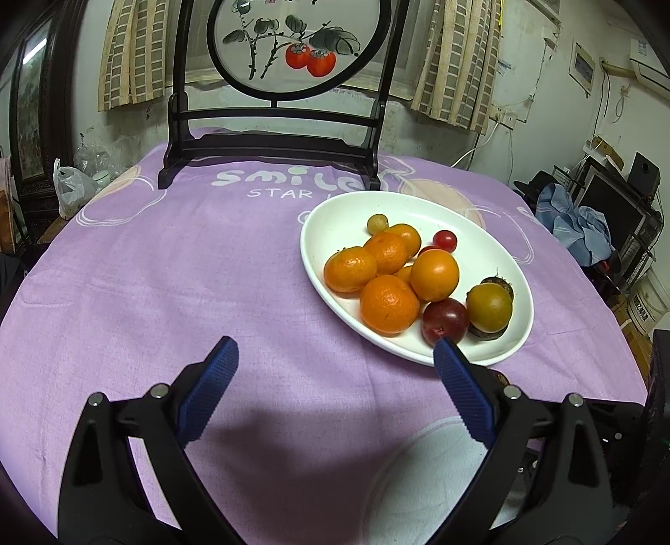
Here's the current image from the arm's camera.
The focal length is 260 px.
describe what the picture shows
A black gripper with blue pads reaches over a purple-covered surface holding a dish of fruit and a black-framed round painting, with curtains and cluttered equipment in the room behind.

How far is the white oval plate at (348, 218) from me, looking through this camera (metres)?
0.288 meters

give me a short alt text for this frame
A robot gripper faces a white dish of mixed fruit on a purple cloth.

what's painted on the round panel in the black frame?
It shows two red-orange fruits with dark leafy branches on a pale background.

